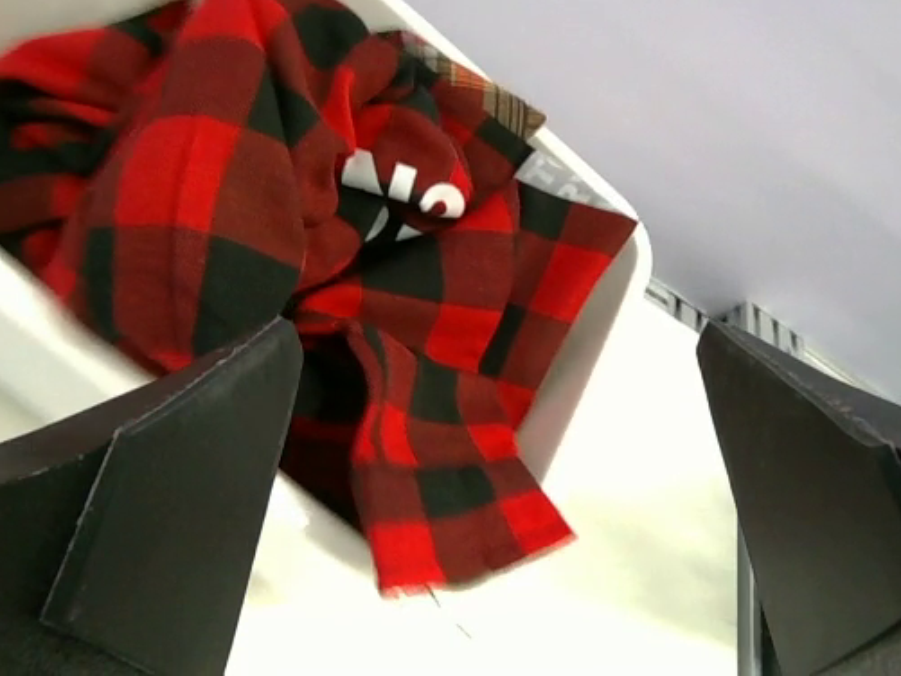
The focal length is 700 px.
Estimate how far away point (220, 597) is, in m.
0.109
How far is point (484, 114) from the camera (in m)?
0.398
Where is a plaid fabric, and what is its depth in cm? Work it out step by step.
Location: (509, 108)
Edges: (396, 30), (536, 128)
Apparent size = √((536 − 396)² + (128 − 30)²) = 171 px
Actual size ≈ 10.2 cm
Depth = focal length × actual size / apparent size = 700 × 10.2 / 171 = 41.8 cm
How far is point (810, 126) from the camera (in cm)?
60.5
